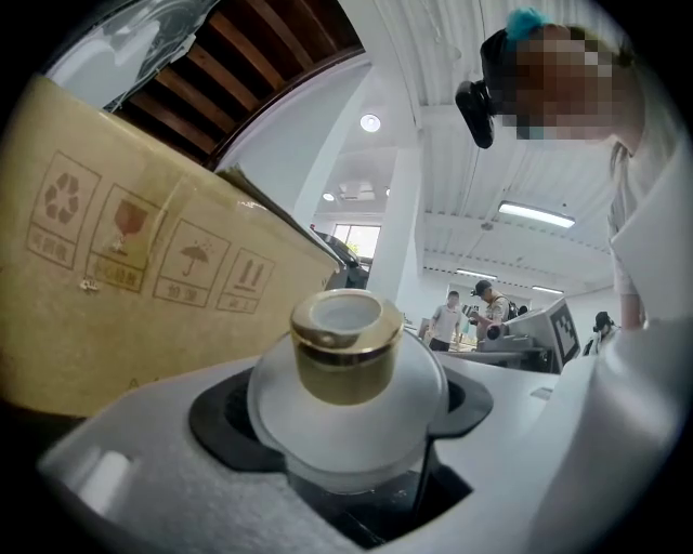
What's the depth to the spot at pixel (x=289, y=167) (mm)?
about 578 mm
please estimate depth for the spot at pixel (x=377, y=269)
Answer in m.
about 1.228 m
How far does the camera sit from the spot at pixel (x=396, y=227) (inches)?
about 48.7 in
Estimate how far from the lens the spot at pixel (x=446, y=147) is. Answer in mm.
about 1422 mm
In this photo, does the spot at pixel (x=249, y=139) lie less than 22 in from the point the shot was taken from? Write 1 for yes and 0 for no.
0
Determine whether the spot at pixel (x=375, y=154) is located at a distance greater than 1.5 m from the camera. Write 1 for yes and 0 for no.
1
